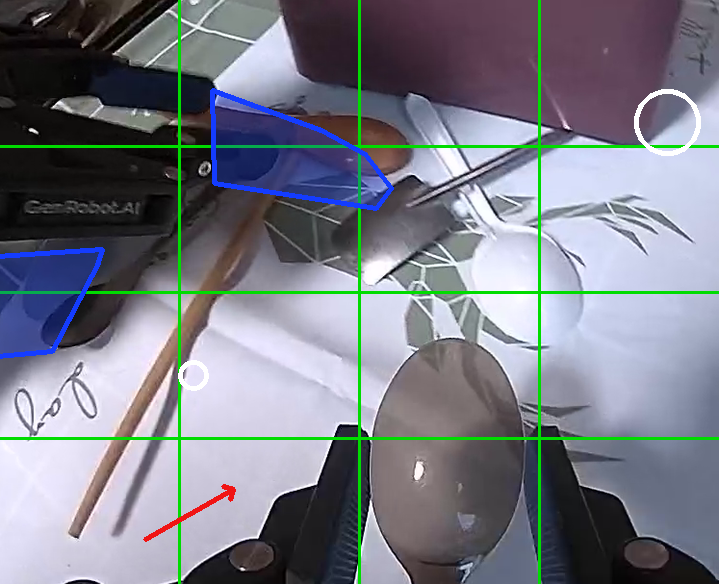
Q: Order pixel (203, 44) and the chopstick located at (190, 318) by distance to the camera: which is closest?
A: The chopstick located at (190, 318) is closer to the camera.
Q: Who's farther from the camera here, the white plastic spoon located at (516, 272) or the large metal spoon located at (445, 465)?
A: Looks like the white plastic spoon.
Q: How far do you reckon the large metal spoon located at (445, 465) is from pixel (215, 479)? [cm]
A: It's about 9.5cm.
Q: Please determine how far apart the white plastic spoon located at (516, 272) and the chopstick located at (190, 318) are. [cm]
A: Looks like 12.0cm.
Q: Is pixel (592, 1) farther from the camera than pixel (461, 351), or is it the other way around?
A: Pixel (592, 1) is further away.
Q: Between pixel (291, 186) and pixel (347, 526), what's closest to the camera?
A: pixel (347, 526)
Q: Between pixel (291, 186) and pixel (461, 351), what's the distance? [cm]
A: I get 13.8cm.
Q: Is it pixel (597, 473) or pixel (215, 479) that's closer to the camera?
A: Should be pixel (597, 473).
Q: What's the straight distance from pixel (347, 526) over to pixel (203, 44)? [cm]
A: About 31.4cm.
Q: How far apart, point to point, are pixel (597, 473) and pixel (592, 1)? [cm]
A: Looks like 16.0cm.
